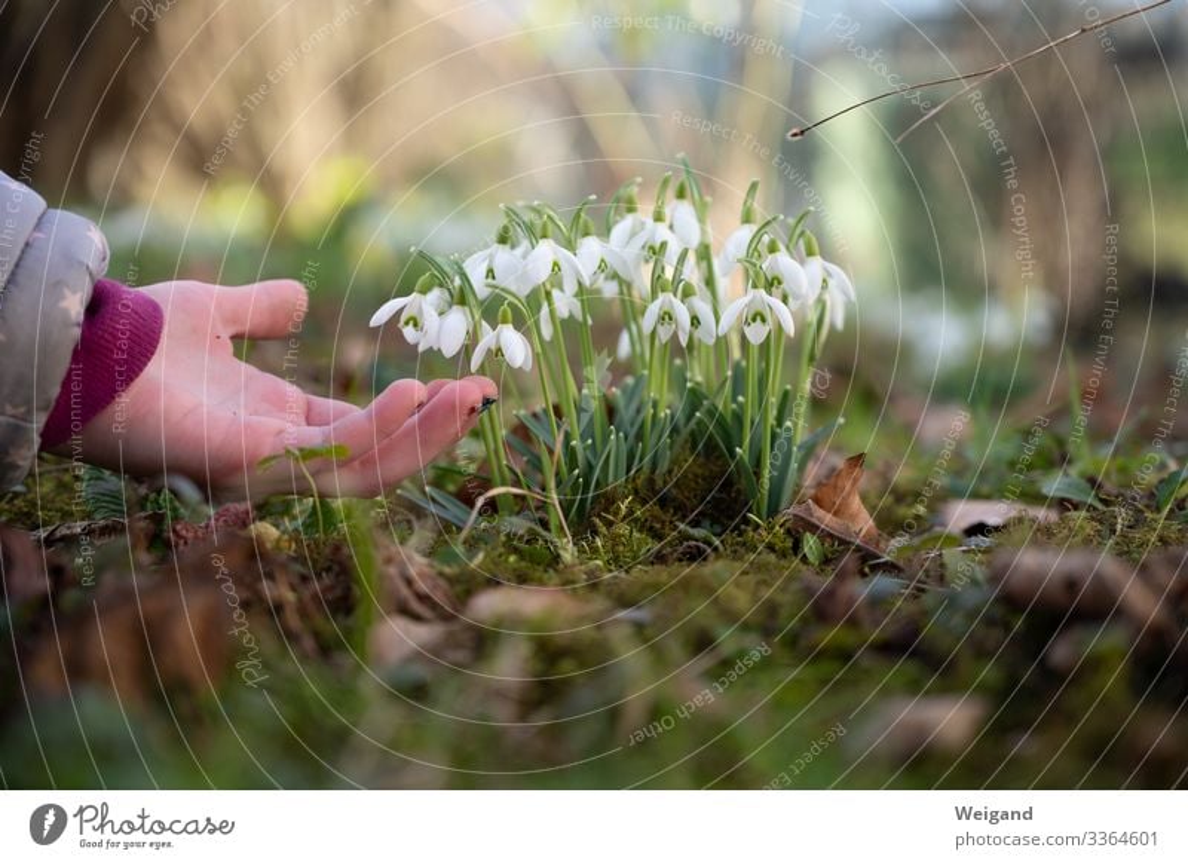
Query: How far into the scene is the purple sleeve cuff @ 104,357, counting from the camera in mm?
Result: 551 mm
Query: depth of the brown dry leaf @ 137,640
[mm]
Result: 465 mm
Query: What would the clump of snowdrops @ 661,345 measure tip to tip in mm?
Result: 155 mm
Query: From the camera's point of view, which is nearer: the fallen leaf @ 1080,585 or the clump of snowdrops @ 661,345?
Result: the fallen leaf
